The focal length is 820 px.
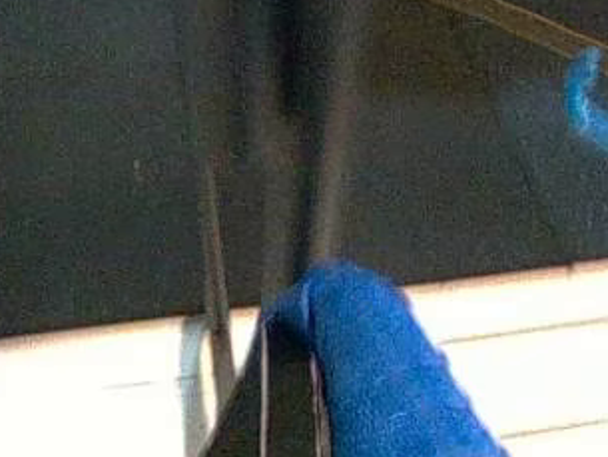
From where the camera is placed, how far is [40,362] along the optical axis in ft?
3.190

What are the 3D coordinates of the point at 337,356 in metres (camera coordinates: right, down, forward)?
(0.004, 0.014, 0.089)

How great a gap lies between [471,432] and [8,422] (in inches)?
37.02

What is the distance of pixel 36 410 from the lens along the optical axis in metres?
0.934

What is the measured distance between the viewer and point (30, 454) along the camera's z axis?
0.901 metres

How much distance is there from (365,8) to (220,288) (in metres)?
0.655

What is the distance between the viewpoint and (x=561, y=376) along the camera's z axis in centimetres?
98.1

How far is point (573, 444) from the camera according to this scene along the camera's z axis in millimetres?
933

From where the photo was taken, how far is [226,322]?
0.836 metres

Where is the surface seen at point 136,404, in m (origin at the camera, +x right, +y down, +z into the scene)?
(-0.195, 0.203, 0.945)

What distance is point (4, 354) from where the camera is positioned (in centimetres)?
97.6

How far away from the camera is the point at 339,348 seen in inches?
3.53

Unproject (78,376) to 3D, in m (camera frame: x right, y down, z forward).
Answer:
(-0.269, 0.175, 0.962)

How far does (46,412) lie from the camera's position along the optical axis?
3.062 feet
